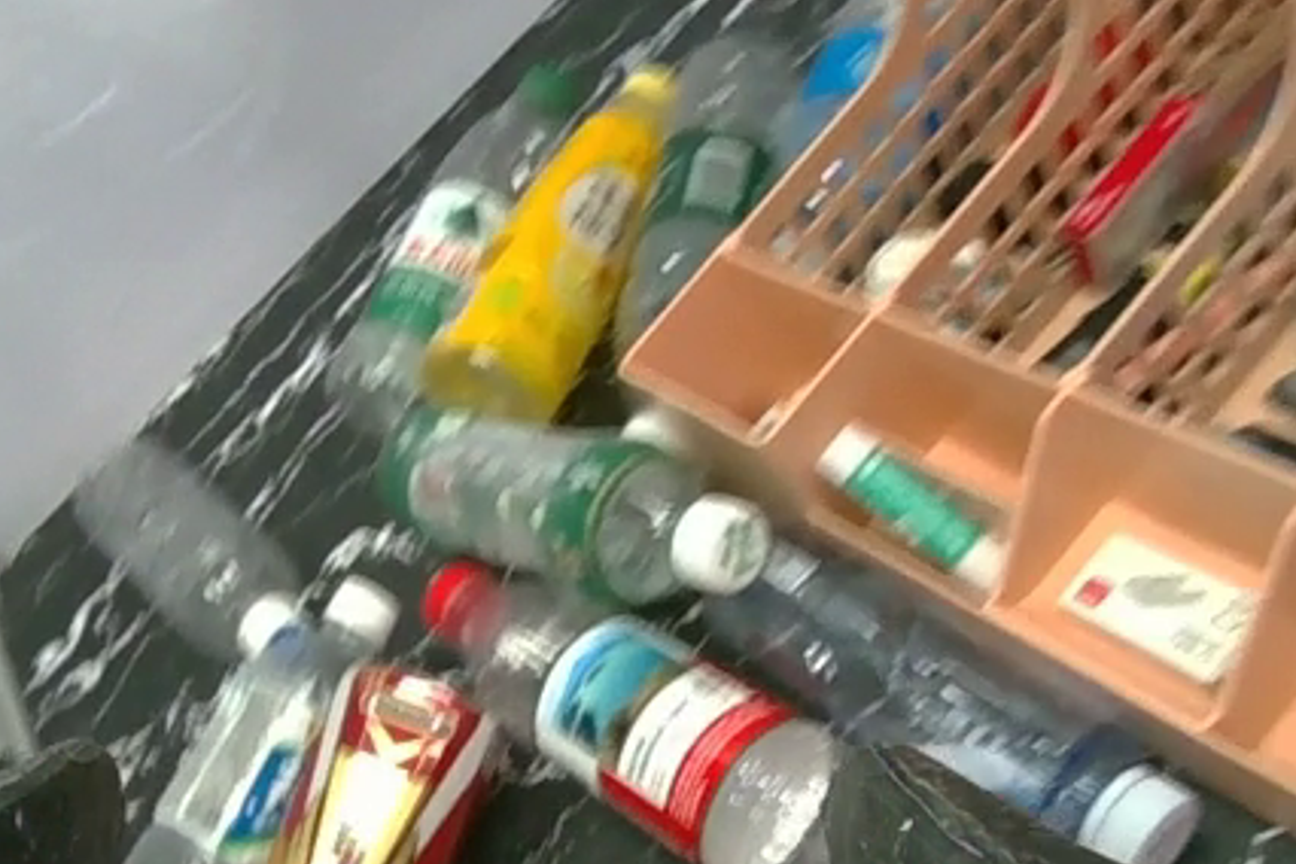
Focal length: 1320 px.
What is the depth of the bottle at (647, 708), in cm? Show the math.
Real span ≈ 5.8 cm
Edge pixels: (591, 784), (689, 652)
Span in pixels = √((689 − 591)² + (784 − 652)²) = 164 px
Depth = focal length × real span ÷ span in pixels = 1320 × 5.8 ÷ 164 = 46.7 cm
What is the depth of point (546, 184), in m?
0.650
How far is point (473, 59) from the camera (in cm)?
86.5
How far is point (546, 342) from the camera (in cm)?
60.6
